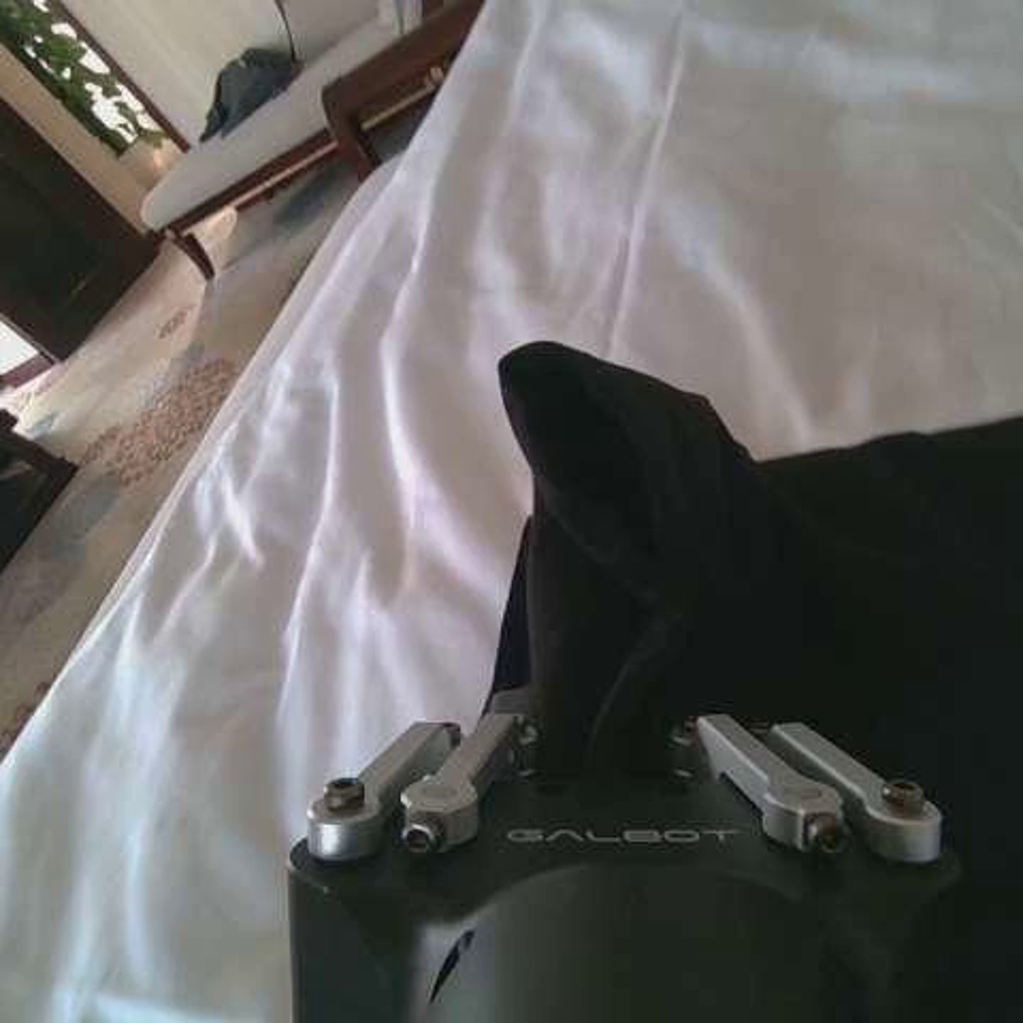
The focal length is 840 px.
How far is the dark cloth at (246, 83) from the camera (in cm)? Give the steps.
Actual size: about 41.9 cm
Opposite edges: (208, 113), (285, 53)
Size in pixels = sqrt((285 - 208)^2 + (113 - 53)^2) = 98 px
Depth = focal length * actual size / size in pixels = 840 * 41.9 / 98 = 359.1 cm
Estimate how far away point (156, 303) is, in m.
3.95
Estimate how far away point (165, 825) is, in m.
0.35
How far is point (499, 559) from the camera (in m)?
0.35
